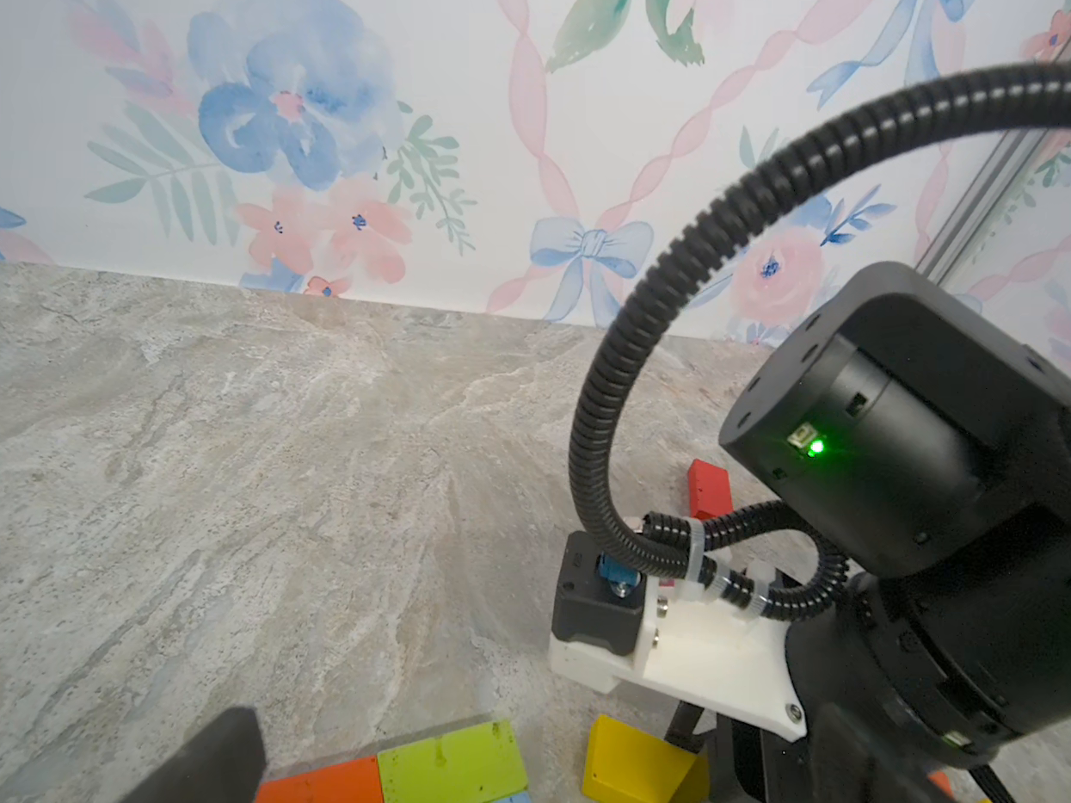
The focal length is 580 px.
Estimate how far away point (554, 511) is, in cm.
38.7
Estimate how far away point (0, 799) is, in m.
0.20
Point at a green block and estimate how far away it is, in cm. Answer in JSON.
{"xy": [451, 773], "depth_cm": 23.7}
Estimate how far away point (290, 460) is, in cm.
35.3
